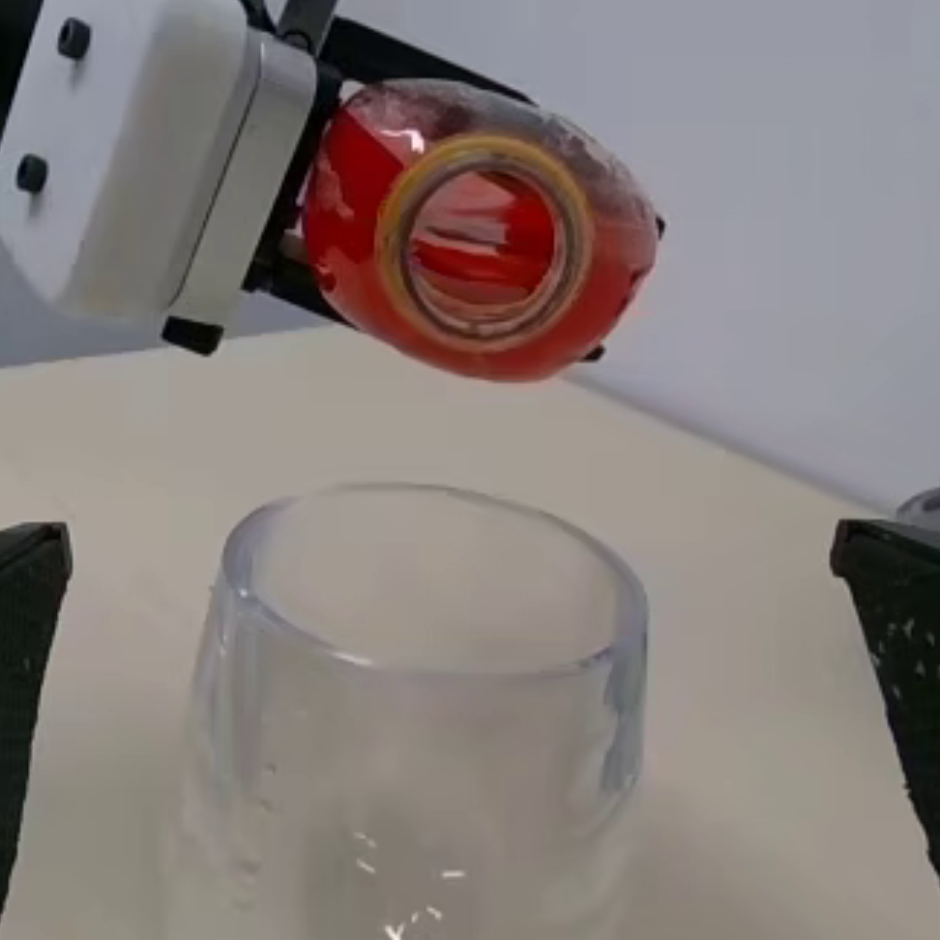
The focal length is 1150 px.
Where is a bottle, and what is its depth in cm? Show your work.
Pixel: (480, 233)
Edges: (315, 165), (633, 298)
Span in pixels = sqrt((633 - 315)^2 + (298 - 165)^2) = 345 px
Physical span ≈ 5.6 cm
Distance from the camera = focal length * physical span / span in pixels = 1150 * 5.6 / 345 = 18.7 cm
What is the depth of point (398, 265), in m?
0.178
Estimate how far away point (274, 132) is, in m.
0.184
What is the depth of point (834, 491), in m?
0.666
